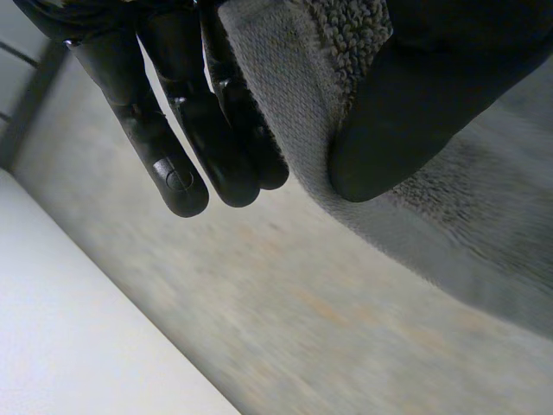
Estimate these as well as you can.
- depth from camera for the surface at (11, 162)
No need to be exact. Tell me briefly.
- The camera is 1149 mm from the surface at (11, 162).
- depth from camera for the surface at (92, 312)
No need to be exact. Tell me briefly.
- The camera is 674 mm from the surface at (92, 312).
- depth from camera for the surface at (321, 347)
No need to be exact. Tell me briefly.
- The camera is 524 mm from the surface at (321, 347).
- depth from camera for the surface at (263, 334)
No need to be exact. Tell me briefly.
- The camera is 575 mm from the surface at (263, 334).
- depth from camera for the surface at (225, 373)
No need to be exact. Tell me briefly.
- The camera is 592 mm from the surface at (225, 373).
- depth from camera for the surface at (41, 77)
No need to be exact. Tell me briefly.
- The camera is 1145 mm from the surface at (41, 77).
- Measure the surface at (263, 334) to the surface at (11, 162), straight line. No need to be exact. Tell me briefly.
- Best guess: 1119 mm.
